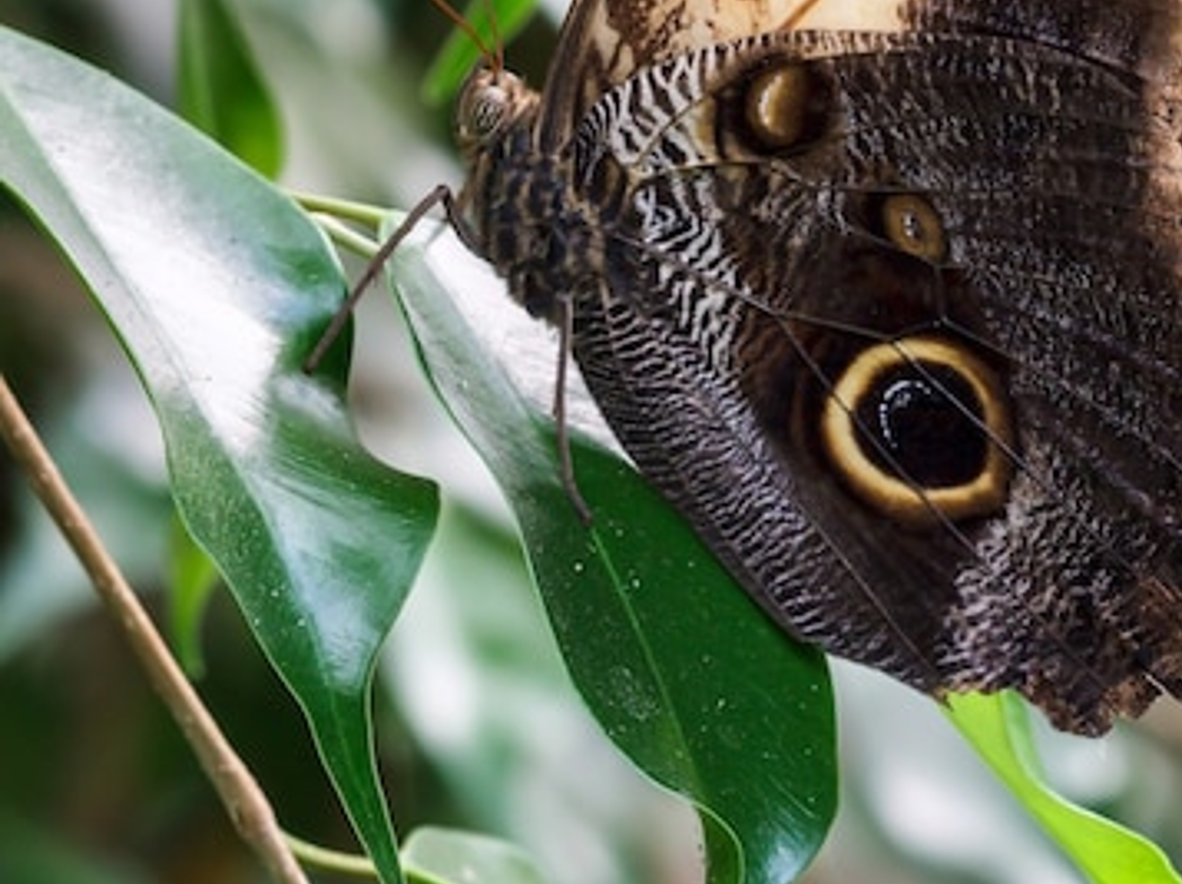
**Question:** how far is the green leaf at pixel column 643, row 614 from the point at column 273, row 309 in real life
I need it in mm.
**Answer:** The distance is about 36 millimetres.

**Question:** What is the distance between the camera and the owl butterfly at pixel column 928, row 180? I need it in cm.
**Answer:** I'd estimate 36.7 centimetres.

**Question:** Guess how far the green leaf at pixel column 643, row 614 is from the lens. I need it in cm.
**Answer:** 32.6 centimetres or so.

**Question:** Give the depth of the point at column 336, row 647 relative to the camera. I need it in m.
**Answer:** That's 0.300 metres.

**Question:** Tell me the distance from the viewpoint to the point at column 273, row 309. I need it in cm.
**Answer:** It's 31.7 centimetres away.

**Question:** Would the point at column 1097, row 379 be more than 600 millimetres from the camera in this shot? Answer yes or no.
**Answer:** no

